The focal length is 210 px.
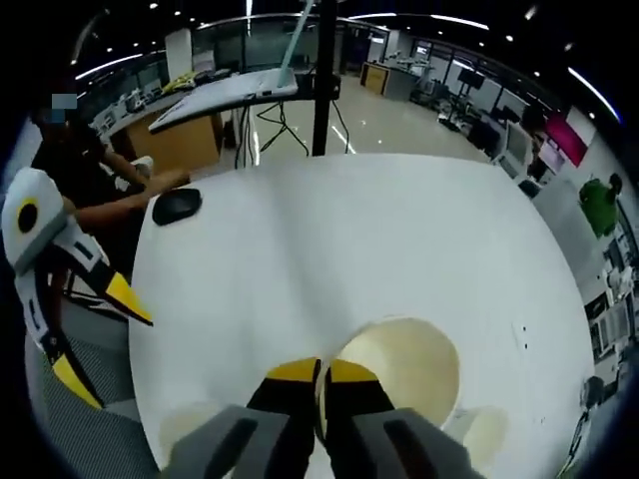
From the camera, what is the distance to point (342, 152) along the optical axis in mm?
1688

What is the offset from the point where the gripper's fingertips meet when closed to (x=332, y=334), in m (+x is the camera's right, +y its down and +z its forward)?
(0.002, 0.034, 0.094)

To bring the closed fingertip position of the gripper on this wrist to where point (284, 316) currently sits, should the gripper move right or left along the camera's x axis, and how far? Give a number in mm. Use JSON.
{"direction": "left", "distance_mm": 53}

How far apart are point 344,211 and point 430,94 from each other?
4814 mm

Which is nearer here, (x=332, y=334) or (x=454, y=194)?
(x=332, y=334)

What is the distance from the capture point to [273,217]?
0.999 ft

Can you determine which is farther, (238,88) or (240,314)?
(238,88)

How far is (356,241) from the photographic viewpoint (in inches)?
11.55

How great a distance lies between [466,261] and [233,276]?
0.36m

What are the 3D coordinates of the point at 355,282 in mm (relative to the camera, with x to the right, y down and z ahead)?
(44, 36, 259)

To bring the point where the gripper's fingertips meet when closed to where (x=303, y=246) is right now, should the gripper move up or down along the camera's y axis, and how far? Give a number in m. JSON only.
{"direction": "up", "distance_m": 0.066}

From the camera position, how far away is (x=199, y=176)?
4.515 feet

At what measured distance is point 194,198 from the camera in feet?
0.97

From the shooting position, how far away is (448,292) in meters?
0.26

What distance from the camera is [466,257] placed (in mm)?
300

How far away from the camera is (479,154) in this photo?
7.709 ft

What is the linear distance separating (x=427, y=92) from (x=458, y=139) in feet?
5.17

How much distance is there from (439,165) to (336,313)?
49.2 centimetres

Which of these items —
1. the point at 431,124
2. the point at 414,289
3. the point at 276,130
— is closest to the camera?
the point at 414,289

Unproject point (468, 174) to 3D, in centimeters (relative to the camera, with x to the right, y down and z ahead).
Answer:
(44.2, -24.0, 47.4)

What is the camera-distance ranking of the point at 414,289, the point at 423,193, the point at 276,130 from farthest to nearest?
the point at 276,130
the point at 423,193
the point at 414,289

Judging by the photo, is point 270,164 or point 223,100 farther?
point 270,164

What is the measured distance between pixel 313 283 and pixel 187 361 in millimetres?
184

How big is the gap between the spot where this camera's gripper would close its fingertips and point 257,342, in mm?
121

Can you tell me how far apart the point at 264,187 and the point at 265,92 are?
165mm

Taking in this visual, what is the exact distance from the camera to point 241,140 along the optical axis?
1.43 meters

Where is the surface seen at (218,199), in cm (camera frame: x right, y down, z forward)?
(-17.6, -9.5, 31.9)
